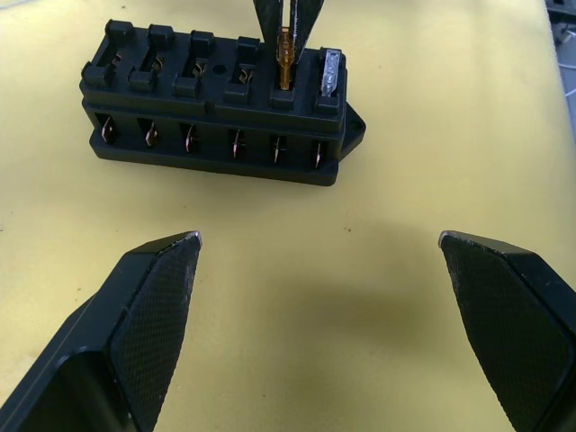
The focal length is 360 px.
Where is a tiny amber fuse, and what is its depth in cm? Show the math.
Location: (286, 56)
Opposite edges: (286, 27), (286, 89)
Apparent size = 89 - 27 = 62 px
Real size ≈ 1.9 cm
Depth = focal length · real size / apparent size = 360 · 1.9 / 62 = 11.0 cm
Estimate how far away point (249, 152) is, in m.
0.13
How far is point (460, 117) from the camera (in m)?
0.16
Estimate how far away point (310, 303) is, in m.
0.12
